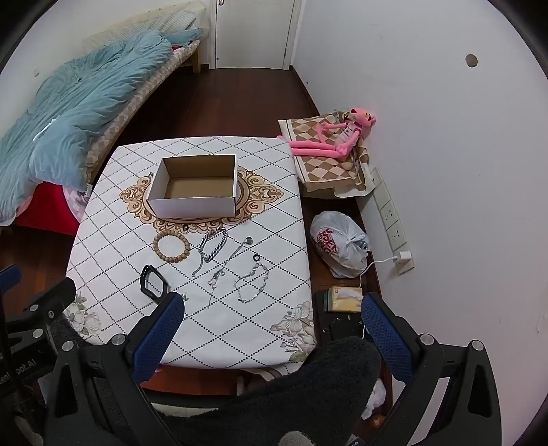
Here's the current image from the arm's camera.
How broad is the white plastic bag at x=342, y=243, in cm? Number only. 20.2
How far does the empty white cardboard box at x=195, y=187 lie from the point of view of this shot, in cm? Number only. 46.9
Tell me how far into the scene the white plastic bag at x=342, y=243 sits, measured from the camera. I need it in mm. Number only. 754
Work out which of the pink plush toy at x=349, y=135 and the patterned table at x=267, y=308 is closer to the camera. patterned table
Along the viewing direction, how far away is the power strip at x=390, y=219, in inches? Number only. 28.5
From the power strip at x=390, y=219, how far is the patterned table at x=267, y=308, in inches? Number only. 24.3
